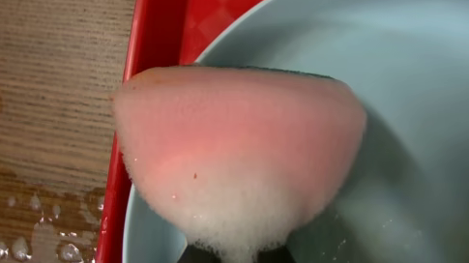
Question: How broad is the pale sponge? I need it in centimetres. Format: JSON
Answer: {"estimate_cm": 5.5}

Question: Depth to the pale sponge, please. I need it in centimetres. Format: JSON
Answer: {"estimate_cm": 7.8}

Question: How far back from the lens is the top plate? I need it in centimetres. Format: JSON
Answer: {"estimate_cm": 10.4}

